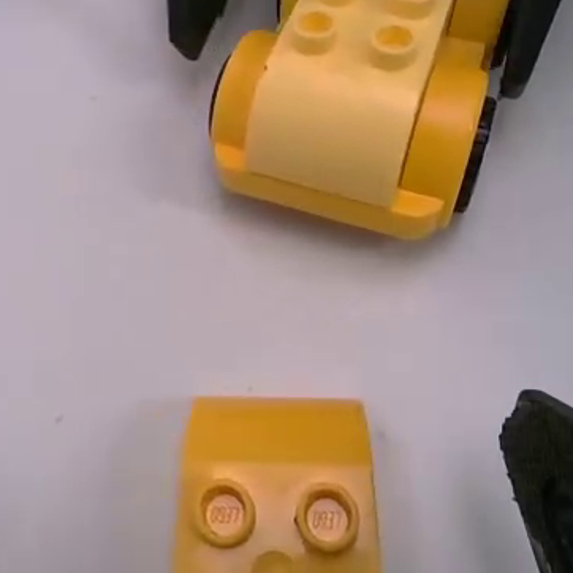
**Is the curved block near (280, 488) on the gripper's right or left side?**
Right for the curved block near (280, 488).

